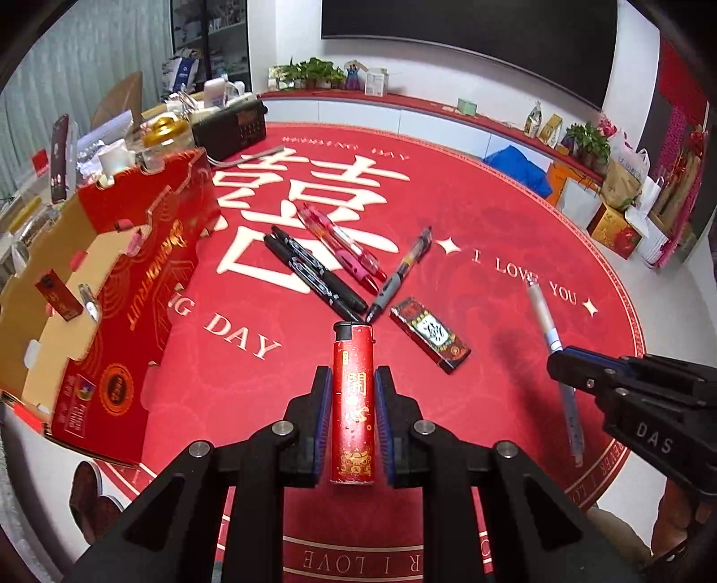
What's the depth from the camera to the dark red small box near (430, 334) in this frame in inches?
7.7 inches

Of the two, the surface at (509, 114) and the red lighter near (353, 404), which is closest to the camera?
The red lighter near (353, 404)

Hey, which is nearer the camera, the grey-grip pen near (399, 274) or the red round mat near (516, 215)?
The grey-grip pen

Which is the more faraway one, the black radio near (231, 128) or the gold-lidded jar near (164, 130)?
The black radio

